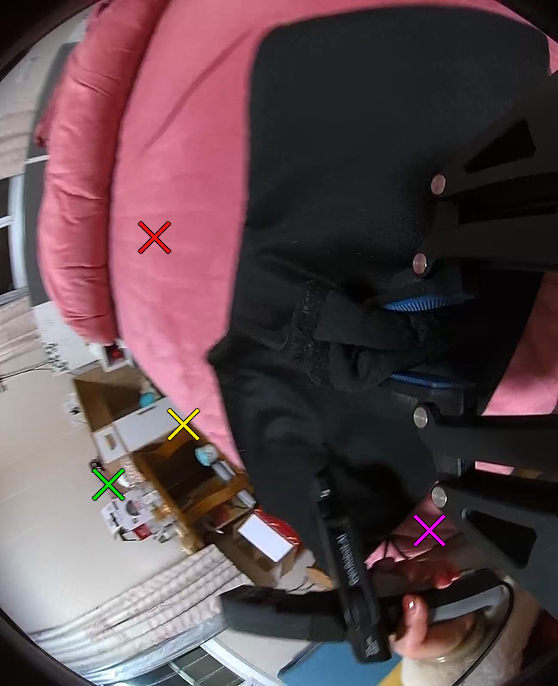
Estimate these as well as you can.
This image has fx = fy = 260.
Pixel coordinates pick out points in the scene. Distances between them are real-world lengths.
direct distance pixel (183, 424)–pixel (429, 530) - 1465 millimeters
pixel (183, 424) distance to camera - 1388 millimeters
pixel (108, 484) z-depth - 1132 millimeters
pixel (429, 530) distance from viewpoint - 196 millimeters
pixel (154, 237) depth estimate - 324 millimeters
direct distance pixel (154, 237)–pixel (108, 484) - 1617 millimeters
